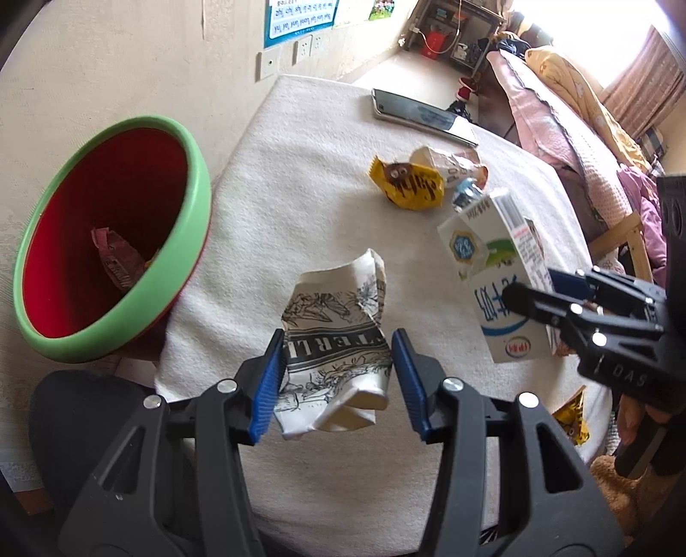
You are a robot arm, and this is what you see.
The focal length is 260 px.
Question: Looking at the picture, what's the actual width of the crumpled printed paper cup?
Answer: 4.5 cm

Question: Compare the depth of the white-clothed round table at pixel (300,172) and the crumpled printed paper cup; which is closer to the camera?
Answer: the crumpled printed paper cup

